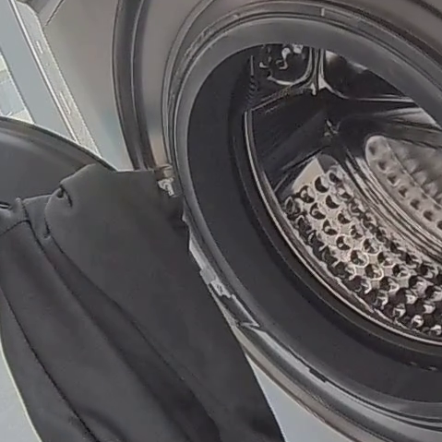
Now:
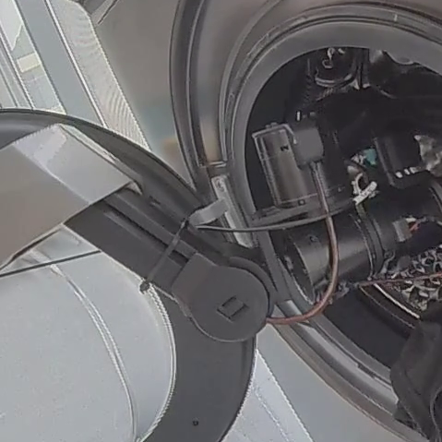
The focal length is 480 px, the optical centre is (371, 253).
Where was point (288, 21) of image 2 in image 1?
[222, 19]
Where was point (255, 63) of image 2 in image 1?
[194, 62]
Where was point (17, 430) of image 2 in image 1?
out of view
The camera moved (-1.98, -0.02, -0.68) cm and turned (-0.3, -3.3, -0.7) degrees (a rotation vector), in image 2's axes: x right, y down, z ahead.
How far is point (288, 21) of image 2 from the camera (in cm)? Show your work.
Same point in image 1: (222, 19)
Lens distortion: too large to triangulate
Depth by eye ≈ 26.7 cm
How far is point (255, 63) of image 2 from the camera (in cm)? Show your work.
Same point in image 1: (194, 62)
Lens distortion: too large to triangulate
Depth by eye ≈ 30.5 cm
